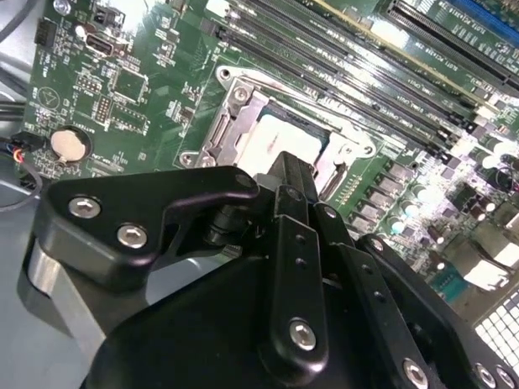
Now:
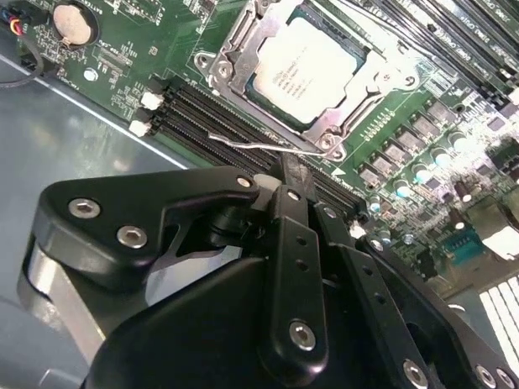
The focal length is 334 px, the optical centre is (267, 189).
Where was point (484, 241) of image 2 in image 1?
[466, 277]
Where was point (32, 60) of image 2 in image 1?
[30, 180]
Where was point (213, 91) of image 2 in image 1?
hidden
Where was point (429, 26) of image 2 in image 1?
[374, 106]
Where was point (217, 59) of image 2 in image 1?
[201, 156]
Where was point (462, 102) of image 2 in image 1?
[415, 160]
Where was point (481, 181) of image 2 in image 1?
[449, 222]
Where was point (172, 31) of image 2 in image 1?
[158, 138]
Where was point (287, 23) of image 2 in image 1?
[257, 120]
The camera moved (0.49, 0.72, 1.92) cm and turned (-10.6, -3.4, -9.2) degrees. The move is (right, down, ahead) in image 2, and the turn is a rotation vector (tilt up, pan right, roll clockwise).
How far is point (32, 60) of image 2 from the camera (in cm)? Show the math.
In image 1: (30, 180)
Lens distortion: small
With the camera's turn undone = (30, 180) rotated by (10.6, 3.4, 9.2) degrees = (61, 83)
Parallax in x = 61 - 32 = 29 px
Pixels from centre = 61 - 267 = -206 px
Depth = (focal length * move right - pixels from centre * move ahead) / parallax = (334 * 0.49 - (-206) * 1.92) / 29 = (163.66 - (-395.52)) / 29 = 559.18 / 29 = 19.3 cm
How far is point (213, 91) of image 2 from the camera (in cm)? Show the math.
In image 1: hidden, so can't triangulate
Depth by eye ≈ 18.8 cm
